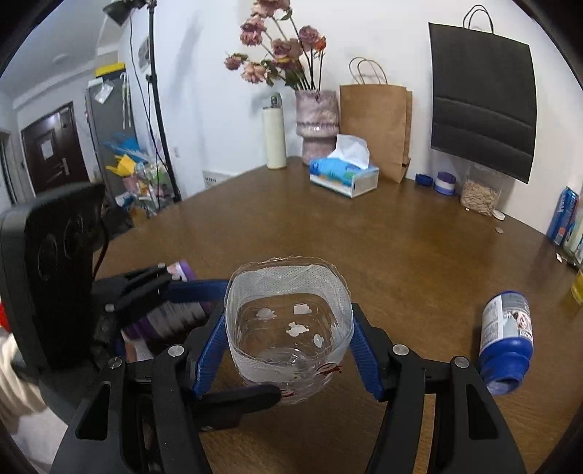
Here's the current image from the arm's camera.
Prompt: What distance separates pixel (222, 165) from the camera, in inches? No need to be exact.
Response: About 45 in from the camera.

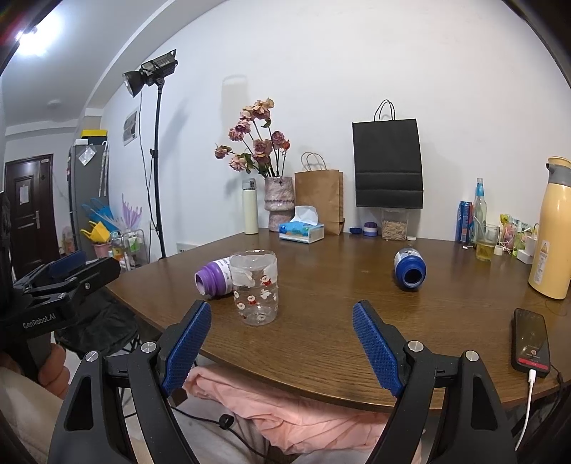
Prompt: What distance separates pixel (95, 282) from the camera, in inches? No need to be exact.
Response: About 5 in from the camera.

